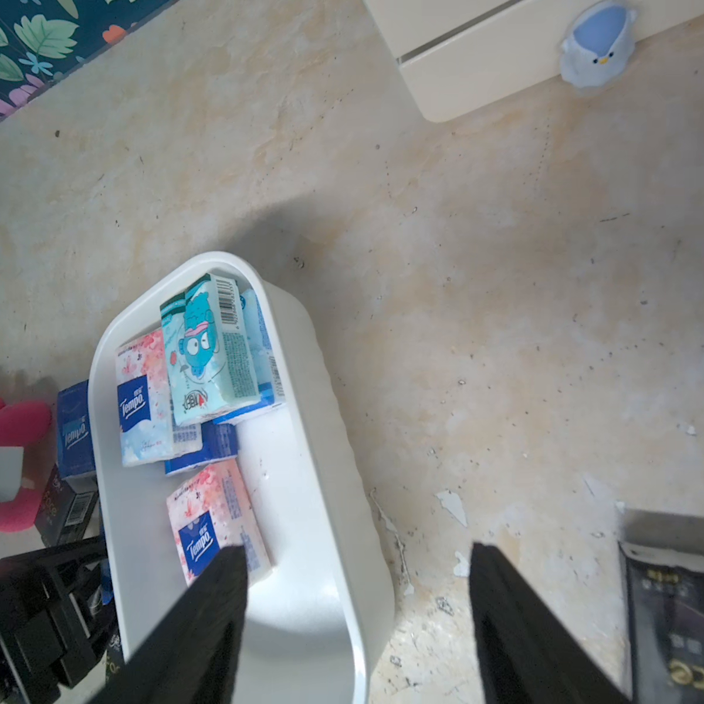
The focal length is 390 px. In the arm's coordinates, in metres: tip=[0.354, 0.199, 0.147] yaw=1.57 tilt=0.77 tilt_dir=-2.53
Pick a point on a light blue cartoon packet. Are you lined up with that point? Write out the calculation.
Light blue cartoon packet: at (212, 377)
Going straight down, the gripper lands at: (464, 480)
Offset right in the picture ≈ -0.121 m
Offset up in the picture ≈ 0.050 m
Picture right, in the arm's axes = (cos(yaw), sin(yaw)) = (cos(1.57), sin(1.57)) = (0.001, 1.000)
Picture up, in the arm's axes = (-sin(yaw), cos(yaw)) = (-1.000, 0.001)
Move = offset right × picture right + offset up × picture up = -0.121 × (0.001, 1.000) + 0.050 × (-1.000, 0.001) = (-0.050, -0.121) m
Target = tip + move = (0.354, 0.199) + (-0.050, -0.121) = (0.304, 0.078) m
Distance to move = √((-0.050)² + (-0.121)²) = 0.131 m
Lined up (within 0.02 m)? 0.131 ≥ 0.02, so no
